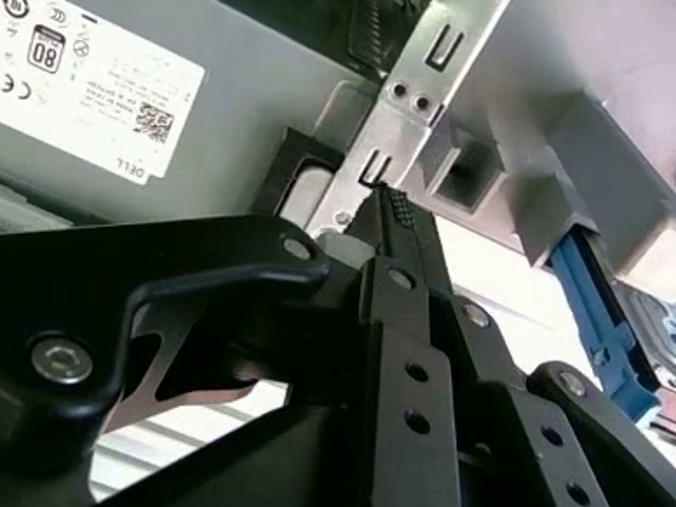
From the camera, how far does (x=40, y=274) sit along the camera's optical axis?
0.084 meters

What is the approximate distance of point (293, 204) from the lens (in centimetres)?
20.1

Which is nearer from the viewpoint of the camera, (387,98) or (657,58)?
(387,98)

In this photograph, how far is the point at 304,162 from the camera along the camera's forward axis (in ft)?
0.644

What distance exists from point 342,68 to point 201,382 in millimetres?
114

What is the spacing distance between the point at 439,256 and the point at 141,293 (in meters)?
0.068

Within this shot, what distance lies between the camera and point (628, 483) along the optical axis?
0.326ft

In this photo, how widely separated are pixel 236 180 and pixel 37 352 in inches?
5.55

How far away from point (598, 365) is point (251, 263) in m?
0.213

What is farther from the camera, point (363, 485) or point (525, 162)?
point (525, 162)

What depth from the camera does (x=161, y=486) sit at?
2.71 inches

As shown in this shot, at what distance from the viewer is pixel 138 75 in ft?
0.644

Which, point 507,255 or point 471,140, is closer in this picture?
point 471,140

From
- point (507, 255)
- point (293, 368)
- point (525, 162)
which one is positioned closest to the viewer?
point (293, 368)

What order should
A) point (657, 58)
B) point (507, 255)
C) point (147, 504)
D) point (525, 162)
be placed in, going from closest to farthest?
1. point (147, 504)
2. point (657, 58)
3. point (525, 162)
4. point (507, 255)

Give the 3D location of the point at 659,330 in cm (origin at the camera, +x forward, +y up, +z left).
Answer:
(28.1, -3.2, -13.3)

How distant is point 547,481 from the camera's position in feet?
0.269

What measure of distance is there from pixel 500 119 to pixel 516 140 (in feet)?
0.047

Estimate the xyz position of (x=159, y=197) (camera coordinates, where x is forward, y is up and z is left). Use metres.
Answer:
(0.214, 0.017, 0.055)

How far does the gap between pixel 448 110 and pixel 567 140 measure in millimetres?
61

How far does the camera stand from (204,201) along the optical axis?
214 millimetres

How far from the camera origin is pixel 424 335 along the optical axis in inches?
4.17

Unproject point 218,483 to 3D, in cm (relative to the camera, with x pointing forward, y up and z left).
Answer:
(7.2, -2.4, 1.3)
